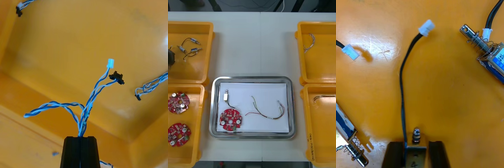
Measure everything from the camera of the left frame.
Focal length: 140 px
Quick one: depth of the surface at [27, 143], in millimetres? Approximately 339 millimetres
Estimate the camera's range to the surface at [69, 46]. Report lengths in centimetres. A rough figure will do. Approximately 22 centimetres
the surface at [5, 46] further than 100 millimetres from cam Yes
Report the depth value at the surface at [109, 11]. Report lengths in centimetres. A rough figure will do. Approximately 19 centimetres
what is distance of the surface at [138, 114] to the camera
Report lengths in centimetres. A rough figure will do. Approximately 26 centimetres
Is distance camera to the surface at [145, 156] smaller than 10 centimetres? No
